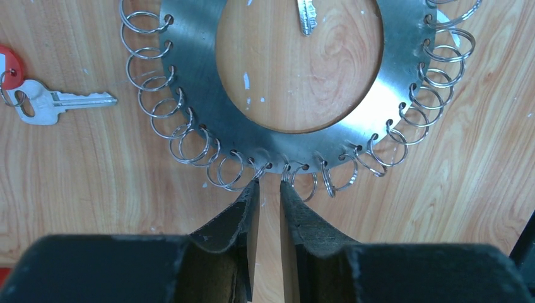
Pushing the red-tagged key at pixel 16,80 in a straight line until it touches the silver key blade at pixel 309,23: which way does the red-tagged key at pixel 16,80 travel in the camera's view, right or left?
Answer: Right
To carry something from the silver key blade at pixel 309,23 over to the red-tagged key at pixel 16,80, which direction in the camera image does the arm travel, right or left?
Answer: Left
